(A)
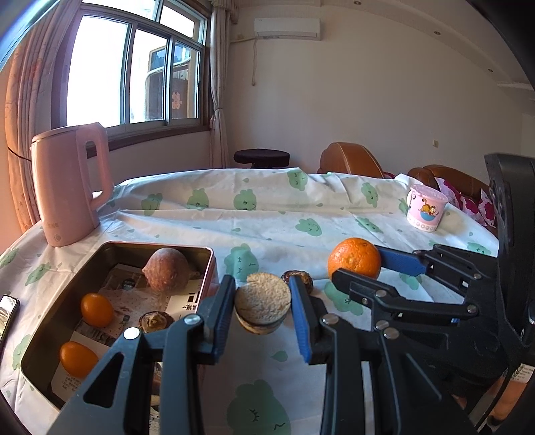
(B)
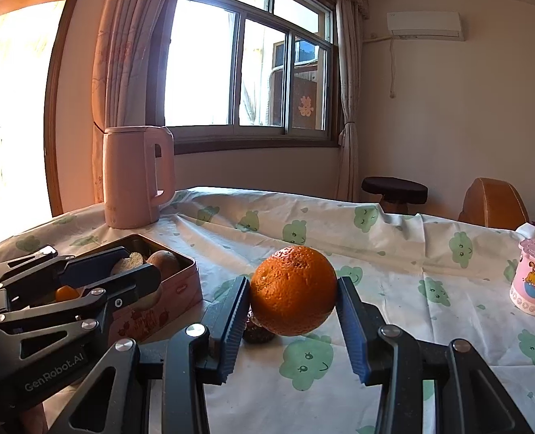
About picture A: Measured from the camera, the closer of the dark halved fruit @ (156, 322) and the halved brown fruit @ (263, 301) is the halved brown fruit.
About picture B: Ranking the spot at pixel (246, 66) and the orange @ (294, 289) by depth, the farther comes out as the spot at pixel (246, 66).
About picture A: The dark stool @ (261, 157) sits 1.948 meters from the camera.
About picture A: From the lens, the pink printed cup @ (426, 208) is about 0.333 meters away.
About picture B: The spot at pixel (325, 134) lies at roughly 2.229 meters from the camera.
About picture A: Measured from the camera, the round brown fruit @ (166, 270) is 0.175 meters away.
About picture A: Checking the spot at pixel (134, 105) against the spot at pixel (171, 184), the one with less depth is the spot at pixel (171, 184).
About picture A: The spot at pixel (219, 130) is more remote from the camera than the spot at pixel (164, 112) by 0.633 meters.
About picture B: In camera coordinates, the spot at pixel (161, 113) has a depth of 1.136 meters.
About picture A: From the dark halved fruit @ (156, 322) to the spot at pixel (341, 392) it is 0.150 meters.
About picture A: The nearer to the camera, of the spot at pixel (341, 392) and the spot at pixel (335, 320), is the spot at pixel (341, 392).
